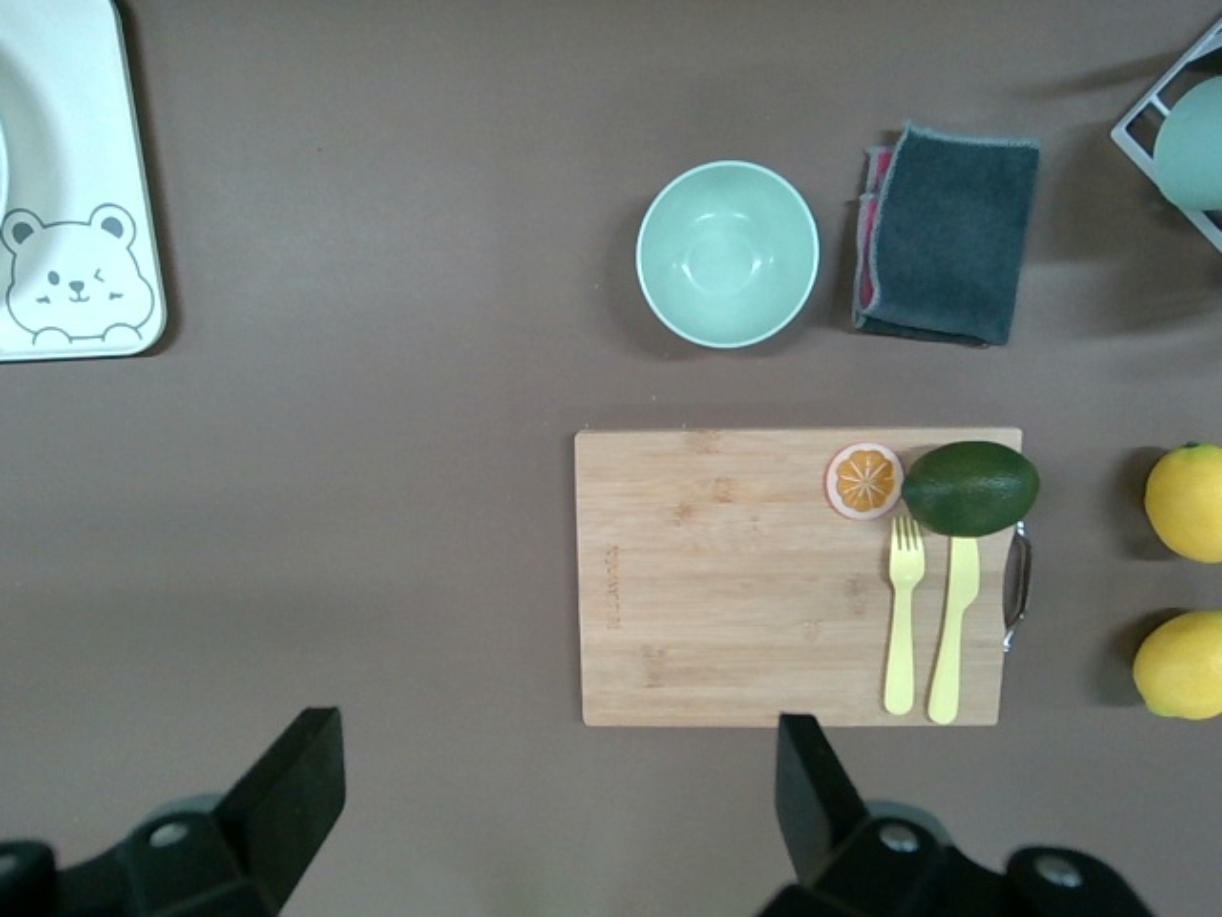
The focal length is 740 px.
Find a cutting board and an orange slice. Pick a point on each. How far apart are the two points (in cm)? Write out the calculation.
Cutting board: pixel (736, 600), depth ≈ 57.0 cm
Orange slice: pixel (863, 478), depth ≈ 54.4 cm
Difference across the image ≈ 13.1 cm
Depth difference = 57.0 − 54.4 = 2.6 cm
Straight-line distance = √(difference across the image² + depth difference²) = √(13.1² + 2.6²) = 13.4 cm
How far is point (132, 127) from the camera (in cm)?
53.4
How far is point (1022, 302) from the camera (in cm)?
53.5
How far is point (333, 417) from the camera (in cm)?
57.3
